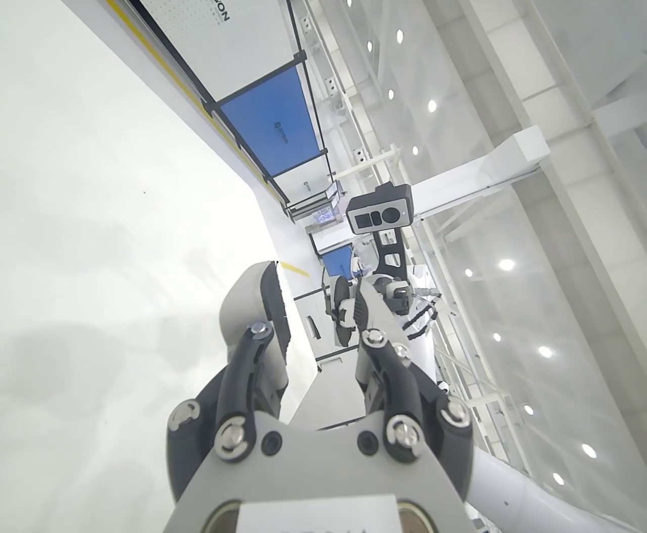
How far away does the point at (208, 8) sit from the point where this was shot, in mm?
1244 mm.

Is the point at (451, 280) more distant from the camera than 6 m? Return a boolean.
False

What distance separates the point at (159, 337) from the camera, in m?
0.216 m.

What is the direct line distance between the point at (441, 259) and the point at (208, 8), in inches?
177.9 in.

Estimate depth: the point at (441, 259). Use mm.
4361 mm.

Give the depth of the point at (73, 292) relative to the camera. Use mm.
160 mm.

